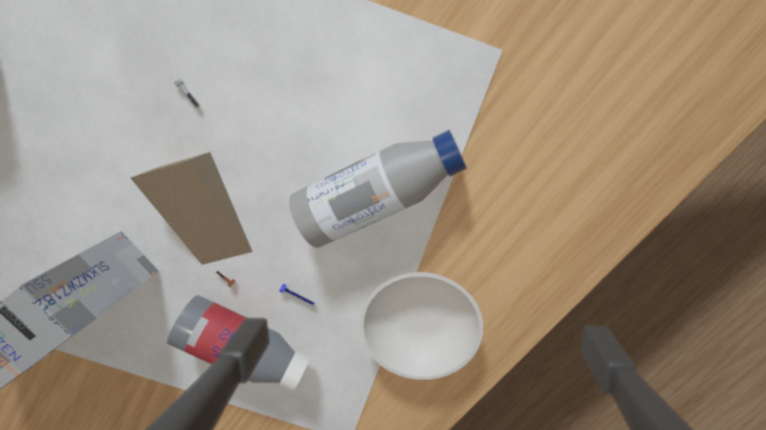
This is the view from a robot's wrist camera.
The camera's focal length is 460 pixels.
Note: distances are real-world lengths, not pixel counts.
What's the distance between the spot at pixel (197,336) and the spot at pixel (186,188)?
0.12 m
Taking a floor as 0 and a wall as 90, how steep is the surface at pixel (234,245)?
21°
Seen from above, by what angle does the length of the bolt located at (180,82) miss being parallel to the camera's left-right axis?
54°
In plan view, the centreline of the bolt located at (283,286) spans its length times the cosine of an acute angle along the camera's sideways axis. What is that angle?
28°
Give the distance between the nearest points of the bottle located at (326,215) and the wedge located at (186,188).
0.06 m
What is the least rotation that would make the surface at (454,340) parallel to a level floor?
45°
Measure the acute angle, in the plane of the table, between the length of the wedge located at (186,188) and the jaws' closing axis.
74°
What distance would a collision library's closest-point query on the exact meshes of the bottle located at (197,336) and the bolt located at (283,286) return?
0.03 m
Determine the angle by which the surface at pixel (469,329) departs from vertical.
36°
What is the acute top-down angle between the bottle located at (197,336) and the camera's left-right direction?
27°
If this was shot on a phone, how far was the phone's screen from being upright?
71°
